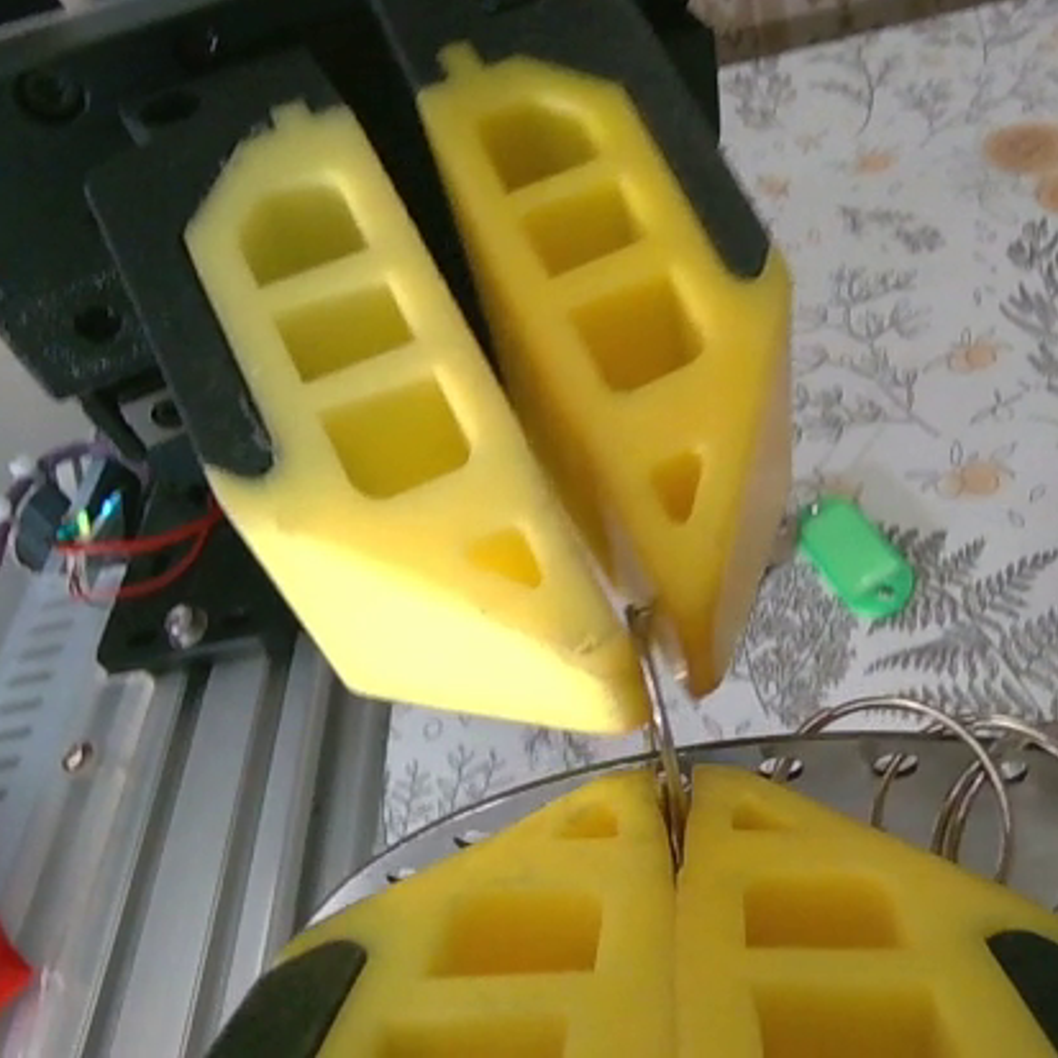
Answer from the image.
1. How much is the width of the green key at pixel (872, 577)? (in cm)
2.2 centimetres
